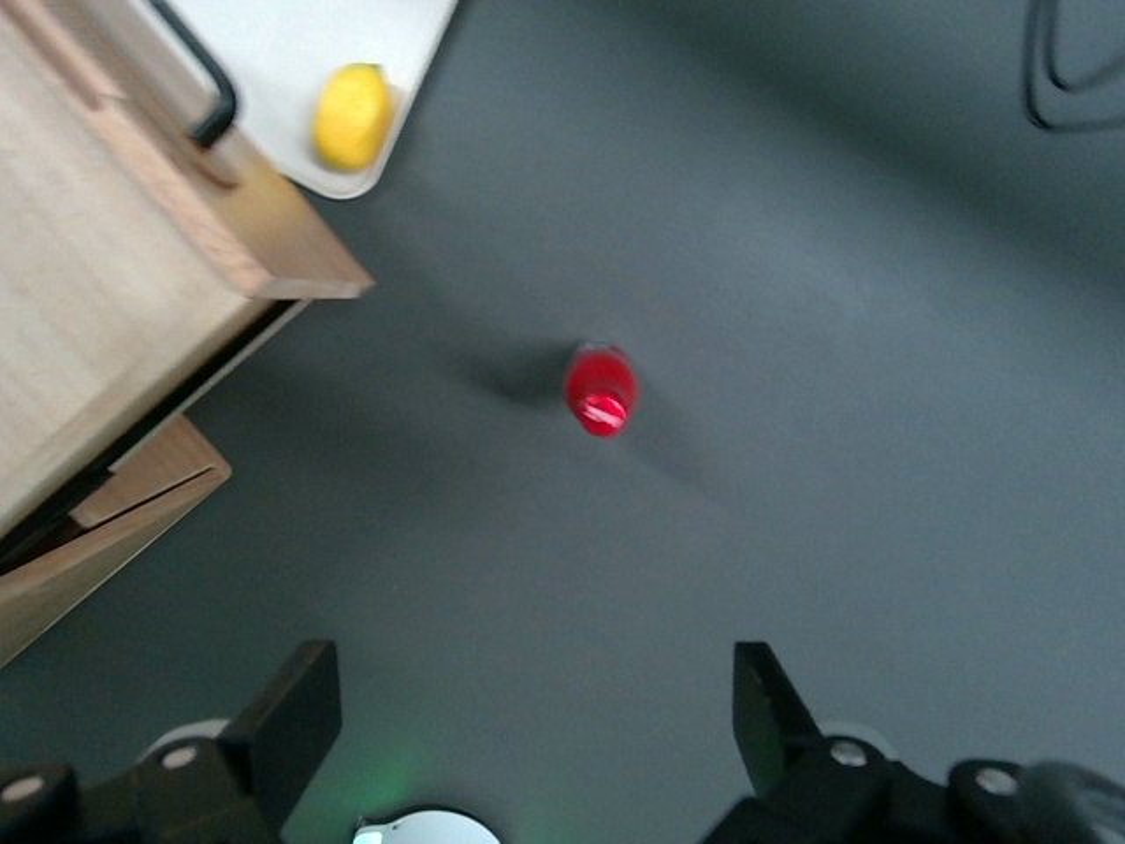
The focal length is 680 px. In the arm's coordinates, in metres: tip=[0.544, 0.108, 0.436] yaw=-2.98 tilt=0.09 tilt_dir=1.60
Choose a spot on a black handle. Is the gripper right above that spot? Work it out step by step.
Black handle: at (208, 130)
Spot straight below the gripper: (567, 372)
Gap right in the picture ≈ -0.147 m
Gap up in the picture ≈ 0.150 m
Picture right, in the arm's axes = (cos(yaw), sin(yaw)) = (cos(-2.98), sin(-2.98)) = (-0.987, -0.161)
Picture up, in the arm's axes = (-sin(yaw), cos(yaw)) = (0.161, -0.987)
Move = gap right * picture right + gap up * picture up = -0.147 * (-0.987, -0.161) + 0.150 * (0.161, -0.987) = (0.169, -0.124) m
New position = tip + move = (0.544, 0.108) + (0.169, -0.124) = (0.713, -0.016) m
Length of the move = sqrt(0.169^2 + (-0.124)^2) = 0.210 m
Lined up (within 0.02 m)? 0.210 >= 0.02, so no
